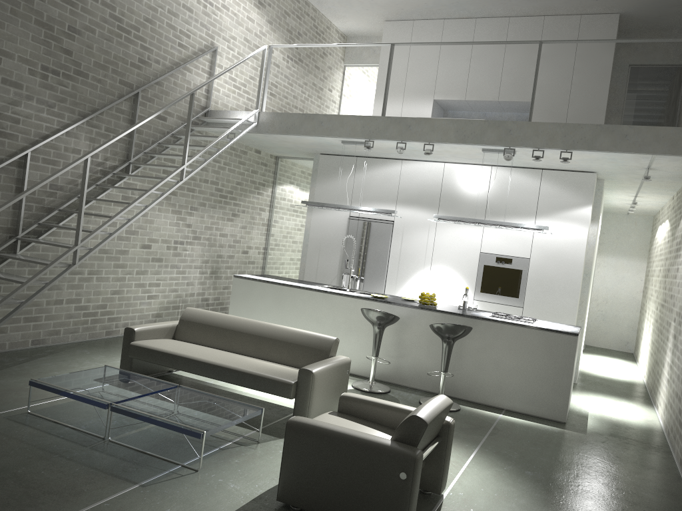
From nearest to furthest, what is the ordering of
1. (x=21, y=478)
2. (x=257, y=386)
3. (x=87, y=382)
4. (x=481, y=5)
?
(x=21, y=478) < (x=87, y=382) < (x=257, y=386) < (x=481, y=5)

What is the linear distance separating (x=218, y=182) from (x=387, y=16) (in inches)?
193

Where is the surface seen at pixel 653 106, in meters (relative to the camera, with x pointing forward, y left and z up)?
(10.41, -5.50, 2.63)

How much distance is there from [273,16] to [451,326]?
6636mm

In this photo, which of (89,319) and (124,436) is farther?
(89,319)

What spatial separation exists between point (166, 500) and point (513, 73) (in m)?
9.43

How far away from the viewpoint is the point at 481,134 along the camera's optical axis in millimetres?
7136

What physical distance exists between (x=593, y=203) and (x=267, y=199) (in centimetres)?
542

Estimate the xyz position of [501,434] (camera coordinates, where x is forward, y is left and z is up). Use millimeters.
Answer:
(5624, -1531, -1709)

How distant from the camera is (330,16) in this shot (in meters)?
11.7

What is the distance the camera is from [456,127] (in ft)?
23.8

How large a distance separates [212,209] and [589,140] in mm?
5489

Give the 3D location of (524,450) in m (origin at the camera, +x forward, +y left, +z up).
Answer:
(5.26, -1.63, -1.73)

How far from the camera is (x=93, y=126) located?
6.95 metres

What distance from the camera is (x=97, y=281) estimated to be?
731 cm

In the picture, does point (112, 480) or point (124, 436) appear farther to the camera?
point (124, 436)

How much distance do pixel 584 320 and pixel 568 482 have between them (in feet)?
14.6

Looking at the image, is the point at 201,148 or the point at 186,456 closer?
the point at 186,456

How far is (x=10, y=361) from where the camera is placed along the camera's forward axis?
5939 mm

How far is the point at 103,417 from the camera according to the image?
185 inches

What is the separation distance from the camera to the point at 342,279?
30.9ft

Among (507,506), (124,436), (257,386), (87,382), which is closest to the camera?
(507,506)

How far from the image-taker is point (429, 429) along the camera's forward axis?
3.49 m
